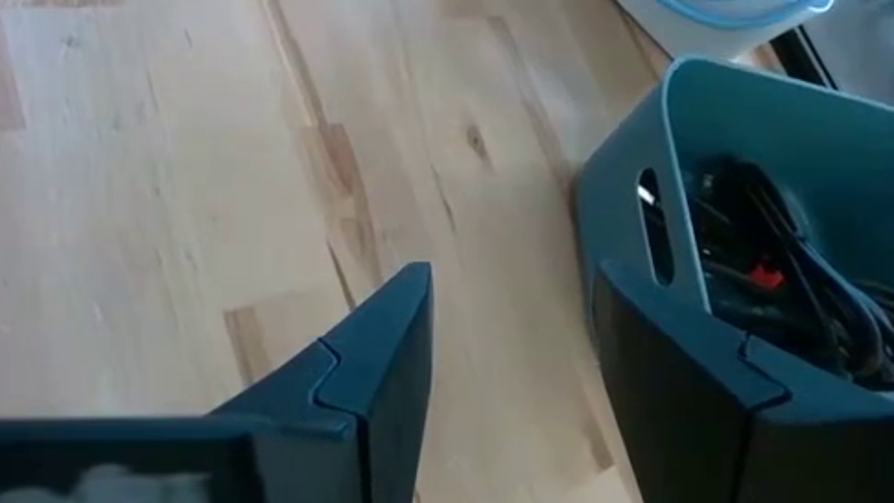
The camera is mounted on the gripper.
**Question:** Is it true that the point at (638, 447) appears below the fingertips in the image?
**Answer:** Yes.

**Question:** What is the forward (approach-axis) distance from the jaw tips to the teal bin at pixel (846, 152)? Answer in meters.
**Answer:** 0.226 meters forward.

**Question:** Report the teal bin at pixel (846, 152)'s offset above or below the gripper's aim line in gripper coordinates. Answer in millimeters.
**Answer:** Move 40 millimeters down.

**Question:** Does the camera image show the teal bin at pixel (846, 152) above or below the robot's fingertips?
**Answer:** The teal bin at pixel (846, 152) appears above the robot's fingertips in the camera image.

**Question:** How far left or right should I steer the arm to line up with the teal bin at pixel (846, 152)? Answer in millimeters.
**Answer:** Maybe 201 millimeters right.

